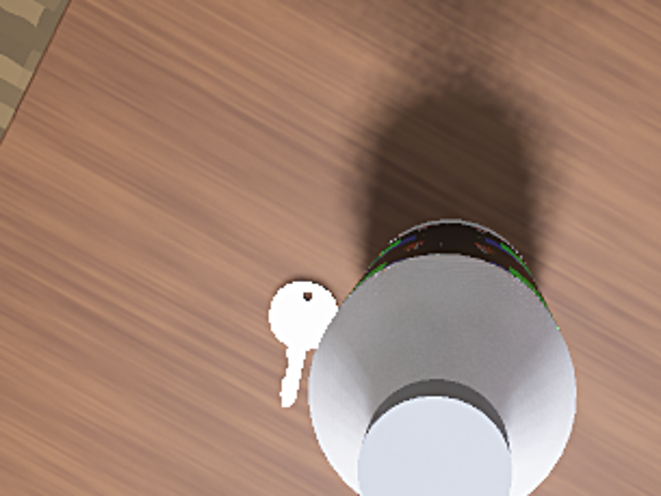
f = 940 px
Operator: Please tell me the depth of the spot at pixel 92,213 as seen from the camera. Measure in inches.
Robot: 14.7in
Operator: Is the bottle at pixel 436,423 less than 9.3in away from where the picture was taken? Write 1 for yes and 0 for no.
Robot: 1
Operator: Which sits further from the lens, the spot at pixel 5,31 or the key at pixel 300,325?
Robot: The spot at pixel 5,31
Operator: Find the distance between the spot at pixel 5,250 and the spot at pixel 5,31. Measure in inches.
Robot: 39.6in
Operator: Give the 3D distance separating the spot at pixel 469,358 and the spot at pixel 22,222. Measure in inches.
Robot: 9.1in
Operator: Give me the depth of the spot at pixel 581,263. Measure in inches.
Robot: 13.7in
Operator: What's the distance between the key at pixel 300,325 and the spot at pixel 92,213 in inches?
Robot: 3.6in
